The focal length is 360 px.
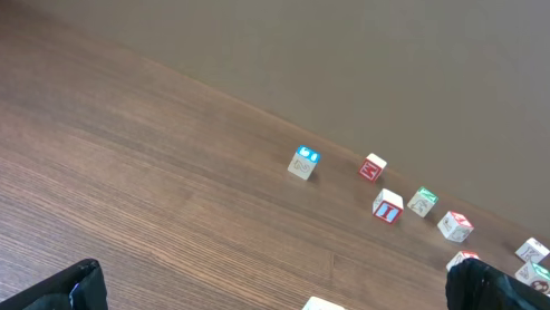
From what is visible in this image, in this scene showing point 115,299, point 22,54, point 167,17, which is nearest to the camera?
point 115,299

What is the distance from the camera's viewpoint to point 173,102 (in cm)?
52.8

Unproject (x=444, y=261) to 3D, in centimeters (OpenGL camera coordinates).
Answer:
(22.0, -13.8, -46.3)

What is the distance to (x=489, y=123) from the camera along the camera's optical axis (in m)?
0.578

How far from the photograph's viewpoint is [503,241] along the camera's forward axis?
1.896 ft

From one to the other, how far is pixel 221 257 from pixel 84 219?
0.391 ft

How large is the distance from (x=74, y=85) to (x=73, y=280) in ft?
1.467

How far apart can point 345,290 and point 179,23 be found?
1.539ft

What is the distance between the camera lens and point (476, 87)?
554mm

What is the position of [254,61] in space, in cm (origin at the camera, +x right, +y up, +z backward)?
(-3.3, 15.2, -59.2)

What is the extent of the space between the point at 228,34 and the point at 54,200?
0.373 m

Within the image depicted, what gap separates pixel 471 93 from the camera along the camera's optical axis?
1.839 ft

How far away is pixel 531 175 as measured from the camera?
609mm

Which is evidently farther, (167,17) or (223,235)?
(167,17)

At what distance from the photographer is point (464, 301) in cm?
9.3

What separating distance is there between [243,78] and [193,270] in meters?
0.379

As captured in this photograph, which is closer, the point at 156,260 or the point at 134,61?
the point at 156,260

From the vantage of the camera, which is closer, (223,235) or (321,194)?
(223,235)

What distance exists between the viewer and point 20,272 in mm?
248

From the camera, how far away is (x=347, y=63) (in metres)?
0.569

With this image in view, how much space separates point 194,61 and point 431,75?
38.4 centimetres

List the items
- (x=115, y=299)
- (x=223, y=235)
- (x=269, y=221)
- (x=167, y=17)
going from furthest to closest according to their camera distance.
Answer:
1. (x=167, y=17)
2. (x=269, y=221)
3. (x=223, y=235)
4. (x=115, y=299)

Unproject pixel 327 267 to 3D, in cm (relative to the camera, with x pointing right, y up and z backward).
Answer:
(5.4, -11.4, -36.9)
